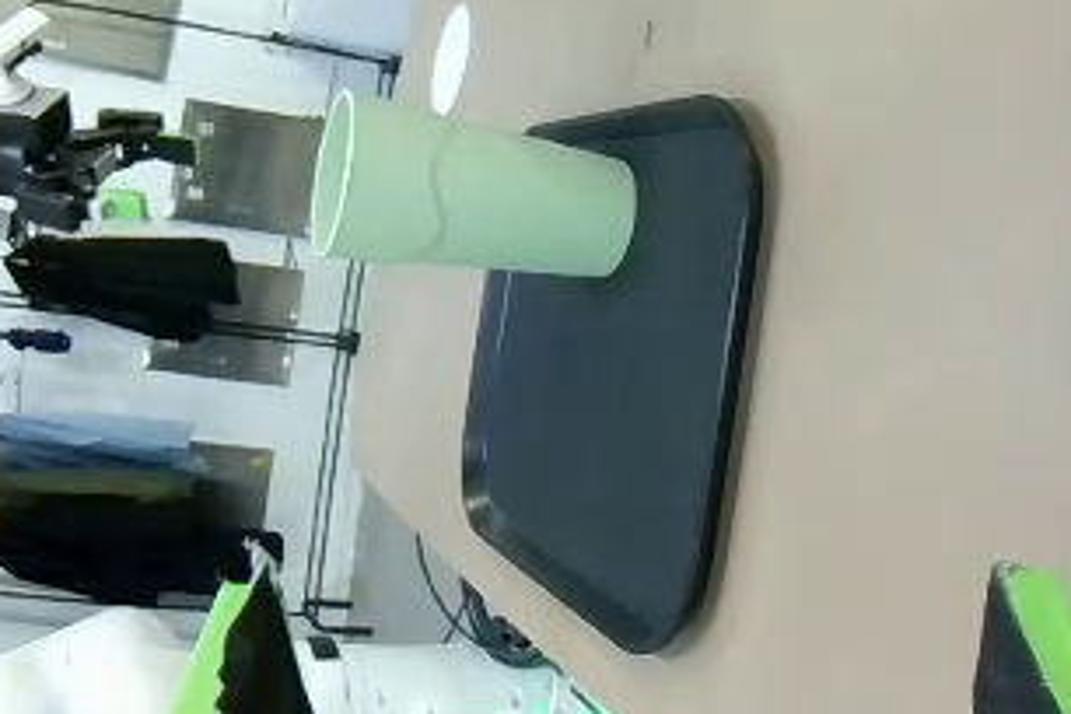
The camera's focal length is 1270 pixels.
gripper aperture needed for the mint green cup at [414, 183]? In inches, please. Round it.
about 3 inches
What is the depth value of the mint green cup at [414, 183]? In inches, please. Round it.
about 24 inches
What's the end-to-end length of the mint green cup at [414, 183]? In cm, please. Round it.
about 17 centimetres
